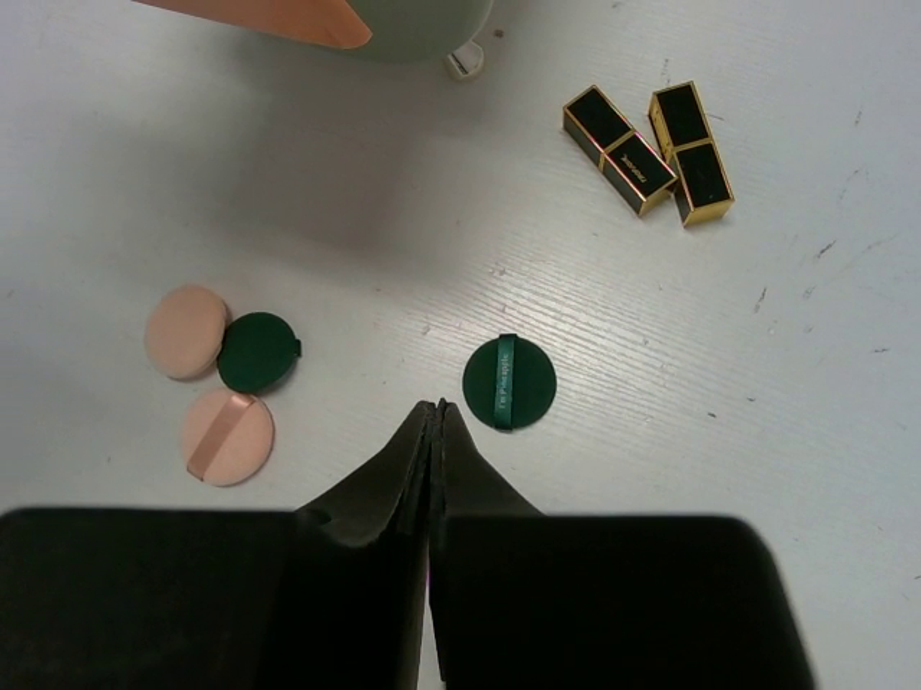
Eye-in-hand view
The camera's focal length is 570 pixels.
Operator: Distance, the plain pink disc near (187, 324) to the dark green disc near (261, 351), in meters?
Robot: Approximately 0.052m.
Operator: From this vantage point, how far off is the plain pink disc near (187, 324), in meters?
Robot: It's 0.349m away.
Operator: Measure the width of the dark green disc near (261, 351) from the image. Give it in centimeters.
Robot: Maybe 5.1cm.
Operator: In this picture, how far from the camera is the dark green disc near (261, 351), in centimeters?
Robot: Its depth is about 34.1cm.
